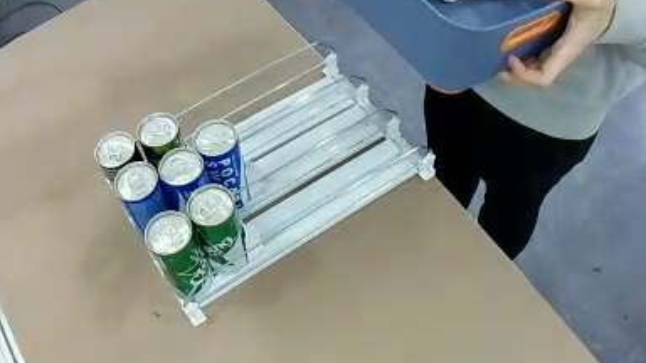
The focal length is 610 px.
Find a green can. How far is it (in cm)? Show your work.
Pixel: (174, 244)
Endpoints: (158, 263), (199, 243)
Size in the image = √((199 − 158)² + (263 − 243)²) = 46 px
Real size ≈ 4.9 cm
Distance from the camera = focal length × real size / size in the image = 610 × 4.9 / 46 = 65.0 cm
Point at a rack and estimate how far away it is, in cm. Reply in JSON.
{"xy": [323, 152], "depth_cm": 83.1}
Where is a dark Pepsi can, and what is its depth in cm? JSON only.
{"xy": [214, 136], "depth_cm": 68.1}
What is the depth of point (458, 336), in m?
0.717
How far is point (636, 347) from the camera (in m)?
1.621
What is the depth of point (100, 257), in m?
0.768
